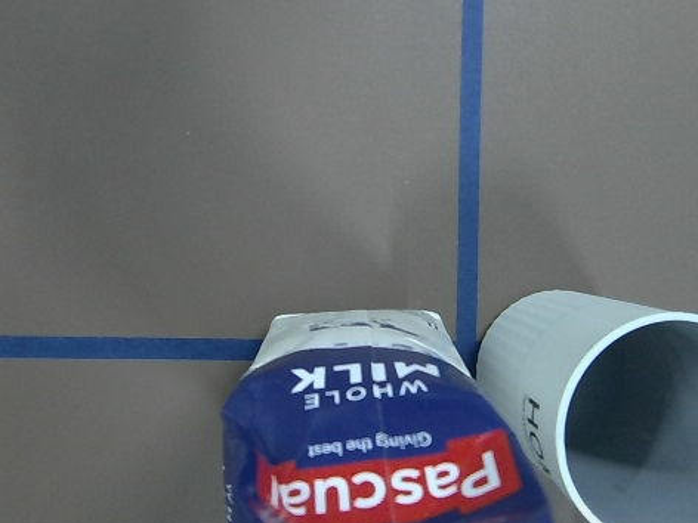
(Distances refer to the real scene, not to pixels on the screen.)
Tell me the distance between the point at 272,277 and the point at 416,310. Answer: 68 millimetres
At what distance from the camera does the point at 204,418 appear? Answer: 314 millimetres
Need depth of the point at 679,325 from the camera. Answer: 254 millimetres
